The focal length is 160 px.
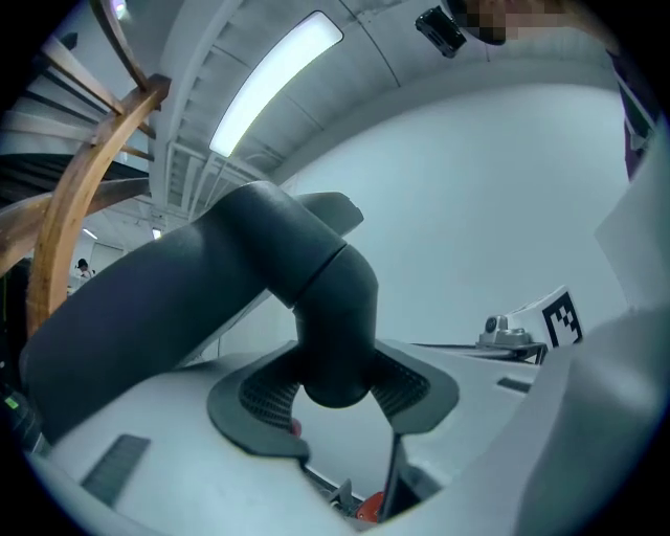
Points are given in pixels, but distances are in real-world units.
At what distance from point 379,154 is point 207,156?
161.4 centimetres

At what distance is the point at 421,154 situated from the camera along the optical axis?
60.1 cm

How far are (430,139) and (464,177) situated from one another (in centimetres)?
28.7

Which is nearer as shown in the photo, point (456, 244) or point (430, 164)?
point (456, 244)

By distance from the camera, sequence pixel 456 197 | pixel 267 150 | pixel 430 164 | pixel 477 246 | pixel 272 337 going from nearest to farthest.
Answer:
1. pixel 477 246
2. pixel 456 197
3. pixel 430 164
4. pixel 272 337
5. pixel 267 150

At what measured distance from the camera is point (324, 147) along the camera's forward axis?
43.39 inches

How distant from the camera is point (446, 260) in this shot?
483mm

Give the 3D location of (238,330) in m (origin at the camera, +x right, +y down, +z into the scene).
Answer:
(-0.905, 0.616, 1.310)

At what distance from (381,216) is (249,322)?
126.0 cm

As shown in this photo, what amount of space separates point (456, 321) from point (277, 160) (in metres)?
2.044

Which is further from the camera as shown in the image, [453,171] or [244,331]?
[244,331]

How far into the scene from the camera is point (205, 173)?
4.117ft

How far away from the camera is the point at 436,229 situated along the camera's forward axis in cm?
52.3

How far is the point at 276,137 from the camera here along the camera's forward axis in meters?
1.250

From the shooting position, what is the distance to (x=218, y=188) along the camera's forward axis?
1695mm

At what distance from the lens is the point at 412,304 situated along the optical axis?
1.722 ft

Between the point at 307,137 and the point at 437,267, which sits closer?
the point at 437,267

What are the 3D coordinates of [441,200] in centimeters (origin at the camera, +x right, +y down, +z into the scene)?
(42.1, -25.6, 52.4)

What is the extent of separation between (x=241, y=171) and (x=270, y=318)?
5.135ft

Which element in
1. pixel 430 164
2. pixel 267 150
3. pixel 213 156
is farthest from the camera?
pixel 267 150

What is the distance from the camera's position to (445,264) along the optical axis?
48.3 centimetres

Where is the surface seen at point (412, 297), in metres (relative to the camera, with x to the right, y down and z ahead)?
(0.286, 0.116, 0.529)

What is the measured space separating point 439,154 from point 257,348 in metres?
1.631
